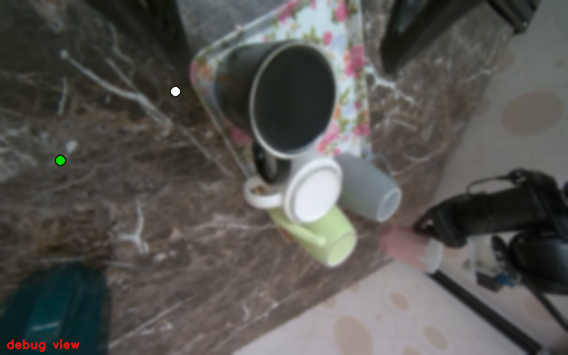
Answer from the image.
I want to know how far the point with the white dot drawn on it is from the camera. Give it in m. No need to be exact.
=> approximately 0.19 metres
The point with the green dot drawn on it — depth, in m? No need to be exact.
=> approximately 0.17 metres
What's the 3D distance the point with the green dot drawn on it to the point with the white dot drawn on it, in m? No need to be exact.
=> approximately 0.11 metres
